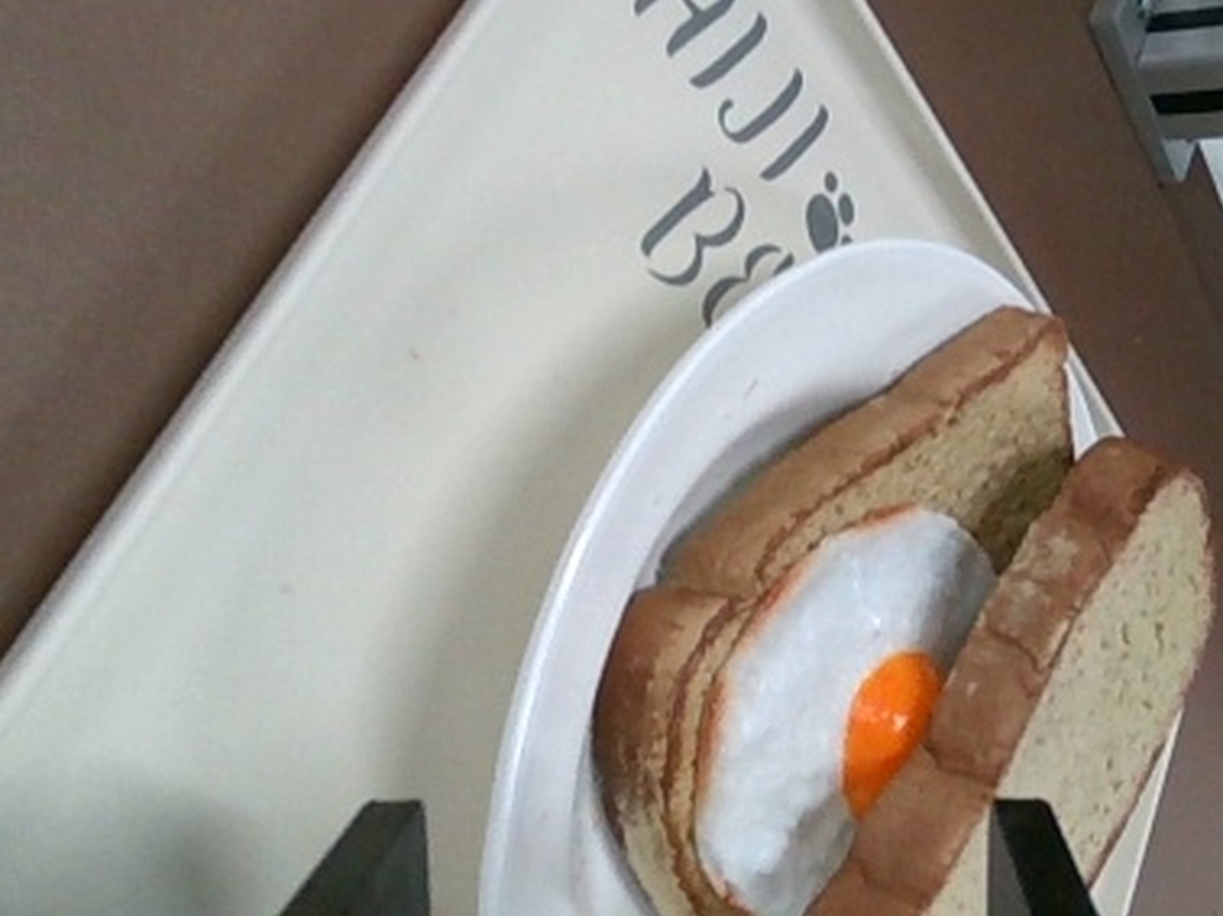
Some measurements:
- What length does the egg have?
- 8.8 centimeters
